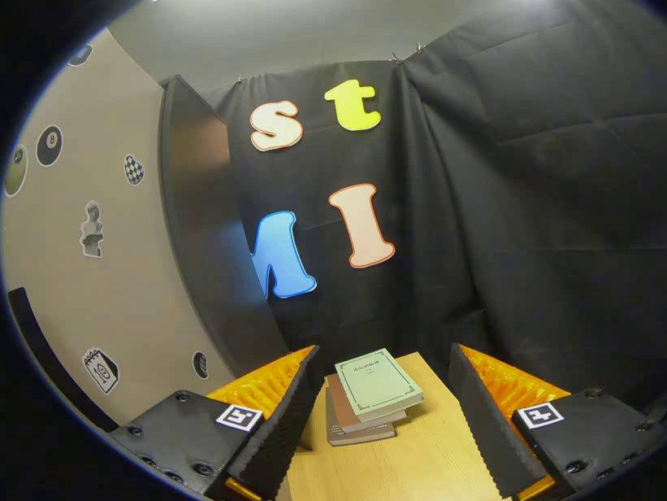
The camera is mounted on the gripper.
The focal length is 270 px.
The spot at [184, 127] is at a depth of 36.3 cm.
The spot at [409, 363] appears at a camera distance of 75.0 cm.
The spot at [444, 338] has a depth from the camera of 84.4 cm.
A straight line from the spot at [184, 127] to the spot at [552, 180] would be 79.4 cm long.
The spot at [409, 363] and the spot at [591, 243] sit about 67.3 cm from each other.
